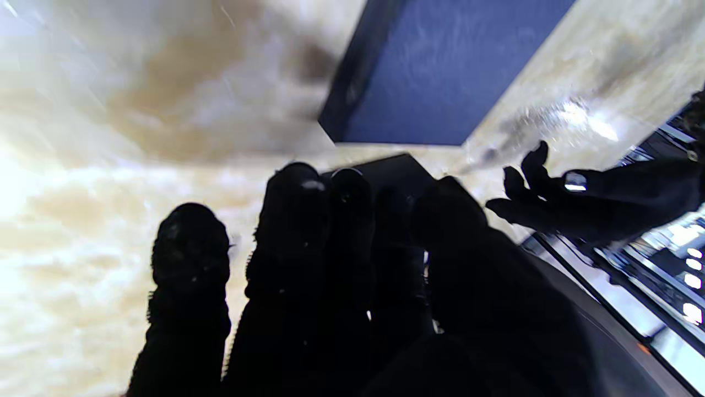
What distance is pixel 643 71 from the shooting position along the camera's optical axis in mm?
375

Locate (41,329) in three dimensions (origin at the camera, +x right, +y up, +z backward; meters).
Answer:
(-0.211, -0.094, -0.209)

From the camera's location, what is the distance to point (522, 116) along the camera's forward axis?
30.7cm

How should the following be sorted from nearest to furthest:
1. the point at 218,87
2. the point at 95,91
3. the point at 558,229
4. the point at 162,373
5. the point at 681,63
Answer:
1. the point at 162,373
2. the point at 95,91
3. the point at 218,87
4. the point at 558,229
5. the point at 681,63

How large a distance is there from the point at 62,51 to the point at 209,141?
0.221 ft

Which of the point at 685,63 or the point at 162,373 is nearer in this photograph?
the point at 162,373

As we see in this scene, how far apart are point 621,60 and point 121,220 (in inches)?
19.24

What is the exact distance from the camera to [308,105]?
0.174m

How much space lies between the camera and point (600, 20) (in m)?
0.249

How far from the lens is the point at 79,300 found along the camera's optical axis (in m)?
0.206

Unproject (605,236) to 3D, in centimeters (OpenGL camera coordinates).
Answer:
(23.8, -3.5, -26.5)

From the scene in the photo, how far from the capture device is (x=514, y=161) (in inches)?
15.36

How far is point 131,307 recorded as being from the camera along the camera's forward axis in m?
0.241

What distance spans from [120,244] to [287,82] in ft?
0.472

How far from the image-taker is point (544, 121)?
1.127 ft

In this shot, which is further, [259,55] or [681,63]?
[681,63]

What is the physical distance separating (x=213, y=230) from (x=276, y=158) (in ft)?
0.359

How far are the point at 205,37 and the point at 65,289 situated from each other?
189 millimetres

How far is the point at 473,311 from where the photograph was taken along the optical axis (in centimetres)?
6.5

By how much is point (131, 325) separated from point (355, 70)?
0.277m

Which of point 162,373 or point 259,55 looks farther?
point 259,55

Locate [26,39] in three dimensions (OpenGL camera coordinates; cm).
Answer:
(-10.6, 5.4, -10.0)

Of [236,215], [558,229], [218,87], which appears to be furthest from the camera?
[558,229]
